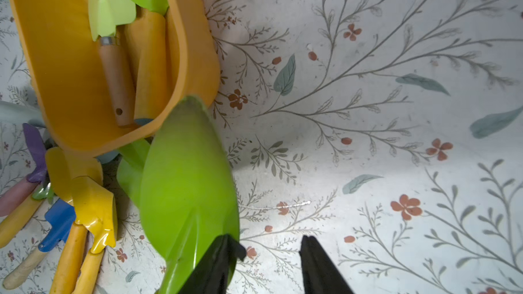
Q1. Is the target, the shovel seen at x=60, y=215, left or right of where the fingers are?
A1. left

Q2. Would the gripper still be short of the shovel seen at x=60, y=215 after advancing 0.073 meters in the direction it points?
A2. yep

